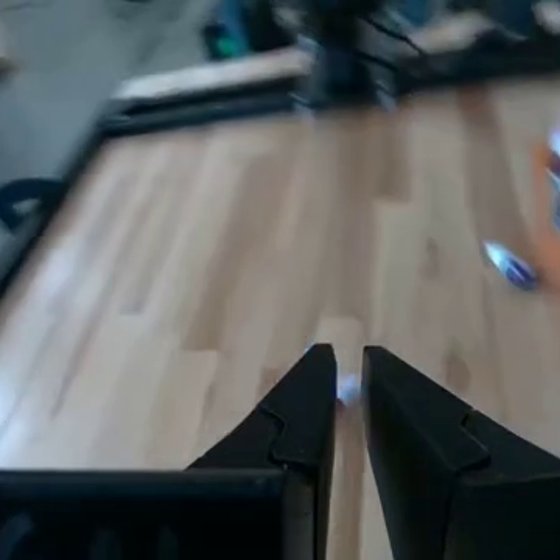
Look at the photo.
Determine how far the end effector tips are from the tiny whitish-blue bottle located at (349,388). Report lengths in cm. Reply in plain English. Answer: Straight-line range from the fingertips to the tiny whitish-blue bottle located at (349,388): 26.3 cm.
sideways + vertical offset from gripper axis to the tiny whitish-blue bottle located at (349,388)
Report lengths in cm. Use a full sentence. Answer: It's 1.9 cm to the right and 13.9 cm down in the gripper's frame.
